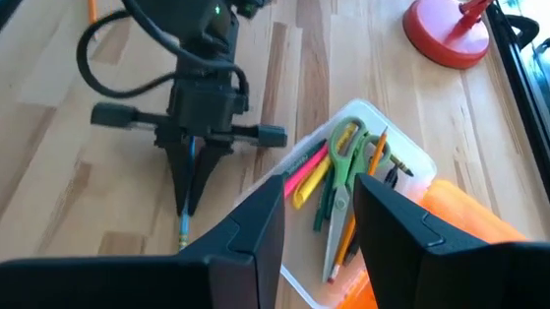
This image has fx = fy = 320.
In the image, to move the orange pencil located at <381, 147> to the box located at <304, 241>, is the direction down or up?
down
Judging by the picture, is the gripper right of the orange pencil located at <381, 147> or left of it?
left
